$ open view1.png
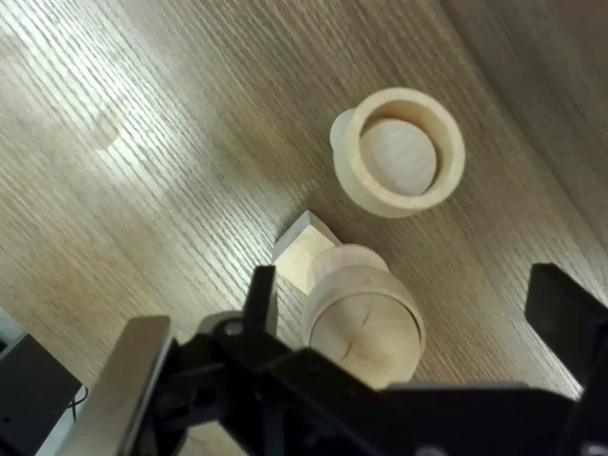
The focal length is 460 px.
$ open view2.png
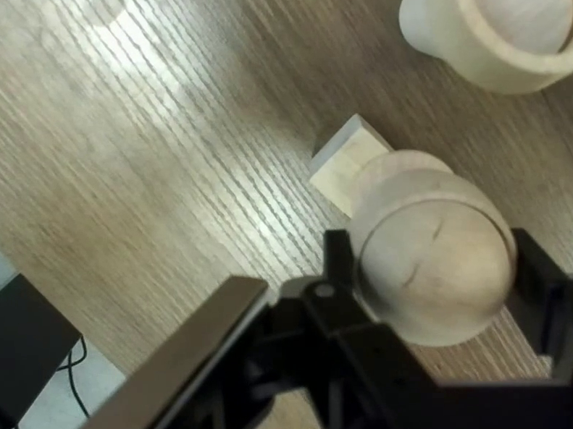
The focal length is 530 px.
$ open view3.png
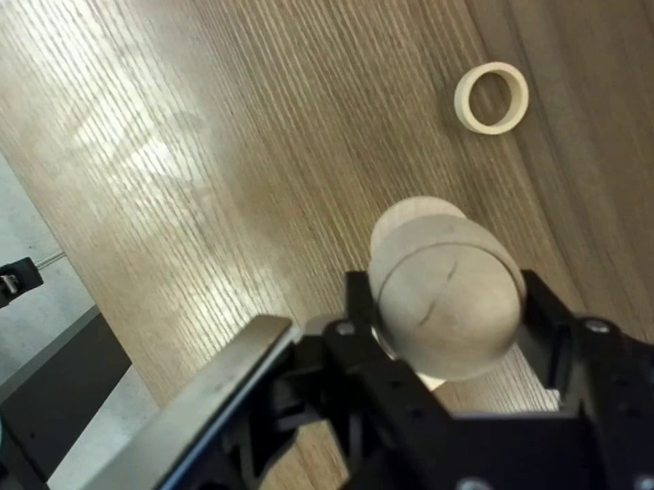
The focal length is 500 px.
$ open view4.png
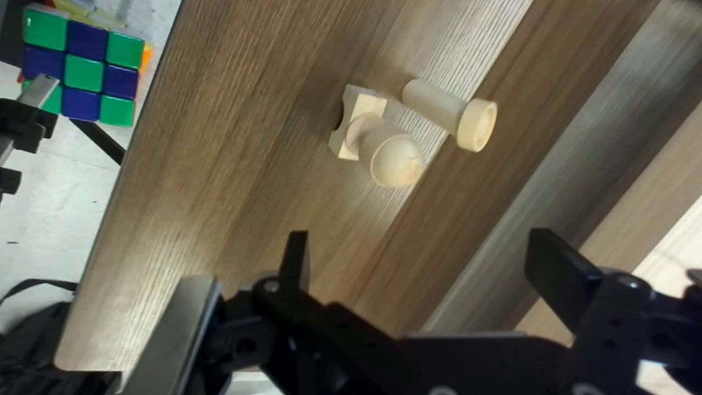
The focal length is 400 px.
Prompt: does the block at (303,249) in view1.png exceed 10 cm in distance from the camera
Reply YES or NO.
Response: YES

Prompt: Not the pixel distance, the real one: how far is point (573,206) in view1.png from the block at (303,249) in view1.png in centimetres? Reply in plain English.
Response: Roughly 16 cm in a straight line.

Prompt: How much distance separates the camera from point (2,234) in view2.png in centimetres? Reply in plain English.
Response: The camera is 25 cm from point (2,234) in view2.png.

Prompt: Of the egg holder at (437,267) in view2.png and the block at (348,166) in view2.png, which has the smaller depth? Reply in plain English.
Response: The egg holder is nearer the lens.

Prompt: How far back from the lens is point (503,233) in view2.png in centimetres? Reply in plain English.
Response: Estimated at 15 cm.

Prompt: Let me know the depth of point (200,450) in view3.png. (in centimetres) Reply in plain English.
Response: Around 9 cm.

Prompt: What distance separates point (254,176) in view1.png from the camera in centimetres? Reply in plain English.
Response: 25 cm or so.

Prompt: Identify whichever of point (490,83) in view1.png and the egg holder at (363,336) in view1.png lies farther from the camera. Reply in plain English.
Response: Point (490,83) in view1.png is more distant.

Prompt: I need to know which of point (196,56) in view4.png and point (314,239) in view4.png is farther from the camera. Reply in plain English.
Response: I'd go with point (314,239) in view4.png.

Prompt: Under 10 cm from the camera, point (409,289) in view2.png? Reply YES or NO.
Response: NO

